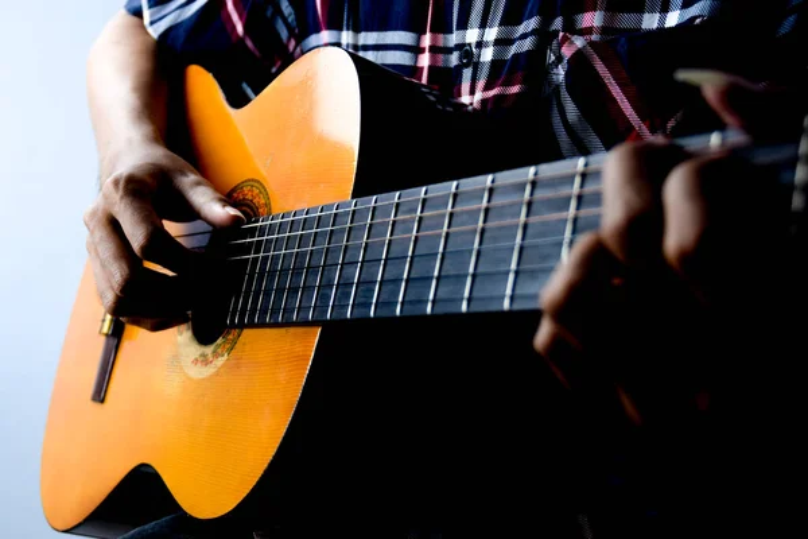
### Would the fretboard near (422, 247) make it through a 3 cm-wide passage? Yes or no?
No

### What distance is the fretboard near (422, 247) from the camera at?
51.2 cm

